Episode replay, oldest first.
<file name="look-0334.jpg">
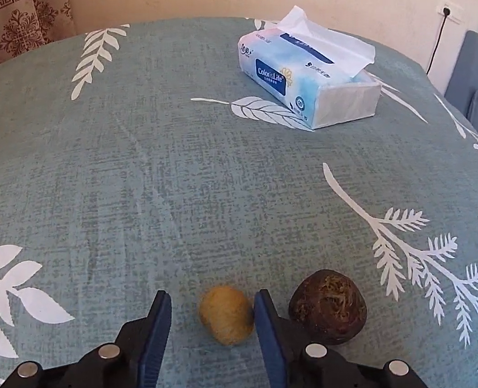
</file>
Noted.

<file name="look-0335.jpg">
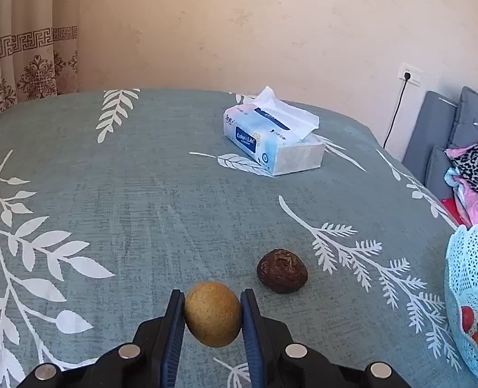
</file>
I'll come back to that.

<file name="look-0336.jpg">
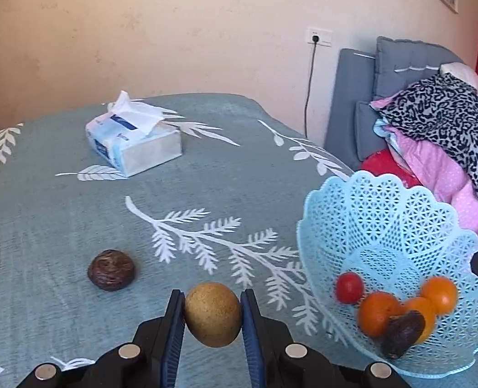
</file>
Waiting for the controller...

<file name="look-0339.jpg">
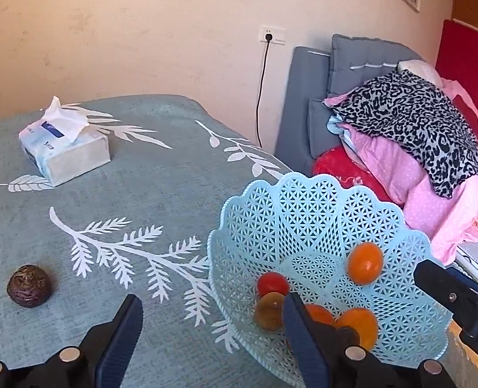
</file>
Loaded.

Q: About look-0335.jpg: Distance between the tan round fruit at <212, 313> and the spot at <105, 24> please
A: 110.7 centimetres
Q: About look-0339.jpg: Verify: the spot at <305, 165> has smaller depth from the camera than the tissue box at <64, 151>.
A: no
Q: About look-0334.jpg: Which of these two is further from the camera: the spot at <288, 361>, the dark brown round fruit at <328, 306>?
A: the dark brown round fruit at <328, 306>
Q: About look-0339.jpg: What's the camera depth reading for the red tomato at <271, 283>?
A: 21.0 centimetres
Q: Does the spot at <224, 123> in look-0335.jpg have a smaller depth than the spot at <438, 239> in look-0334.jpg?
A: no
